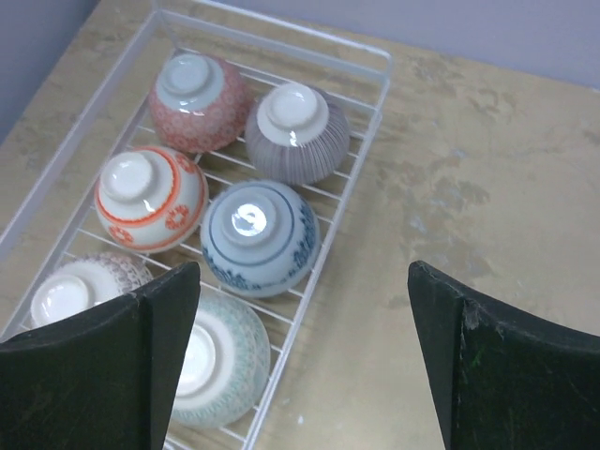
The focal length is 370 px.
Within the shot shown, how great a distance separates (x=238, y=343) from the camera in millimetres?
292

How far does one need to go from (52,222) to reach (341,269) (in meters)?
0.348

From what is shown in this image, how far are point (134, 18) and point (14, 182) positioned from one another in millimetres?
285

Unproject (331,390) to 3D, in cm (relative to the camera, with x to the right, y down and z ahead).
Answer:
(2.5, 15.8, 36.1)

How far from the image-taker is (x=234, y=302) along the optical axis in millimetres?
328

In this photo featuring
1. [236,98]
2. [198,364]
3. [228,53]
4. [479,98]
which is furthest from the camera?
[228,53]

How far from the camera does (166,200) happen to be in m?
0.339

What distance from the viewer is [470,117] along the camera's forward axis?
0.445 metres

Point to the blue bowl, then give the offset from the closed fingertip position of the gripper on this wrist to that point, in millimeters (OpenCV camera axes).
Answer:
[261, 234], offset (-36, -12, 158)

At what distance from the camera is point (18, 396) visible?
5.7 centimetres

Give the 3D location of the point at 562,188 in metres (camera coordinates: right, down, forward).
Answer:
(0.289, -0.046, 0.409)

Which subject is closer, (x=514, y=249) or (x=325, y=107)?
(x=325, y=107)

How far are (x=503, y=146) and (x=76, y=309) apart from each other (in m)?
0.470

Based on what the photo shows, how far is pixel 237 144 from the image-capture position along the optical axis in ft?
1.482

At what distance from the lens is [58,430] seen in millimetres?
68

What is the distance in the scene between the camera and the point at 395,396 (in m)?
0.356

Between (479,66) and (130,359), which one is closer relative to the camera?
(130,359)

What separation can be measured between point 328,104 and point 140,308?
308 mm
